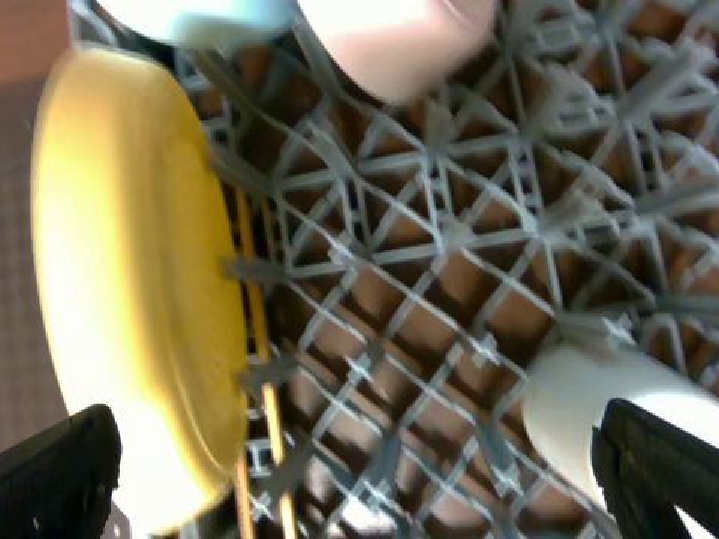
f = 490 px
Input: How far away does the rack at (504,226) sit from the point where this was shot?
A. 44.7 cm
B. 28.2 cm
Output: B.
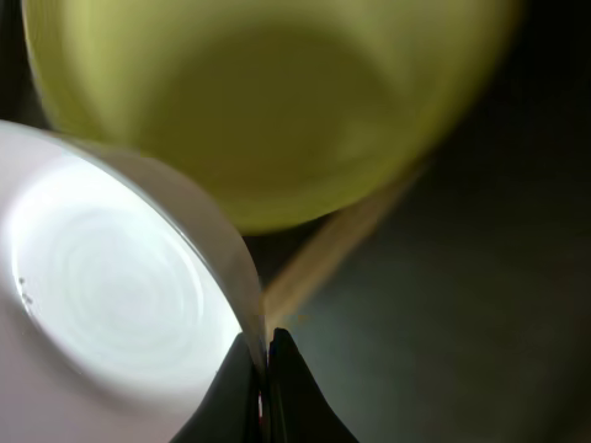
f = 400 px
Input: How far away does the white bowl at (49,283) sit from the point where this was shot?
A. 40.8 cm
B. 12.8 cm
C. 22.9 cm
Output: B.
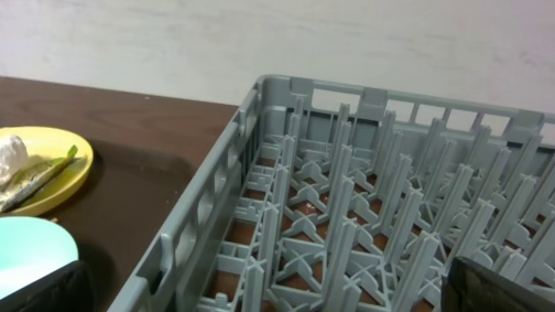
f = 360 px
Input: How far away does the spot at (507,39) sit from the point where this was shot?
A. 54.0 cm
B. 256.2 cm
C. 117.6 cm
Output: A.
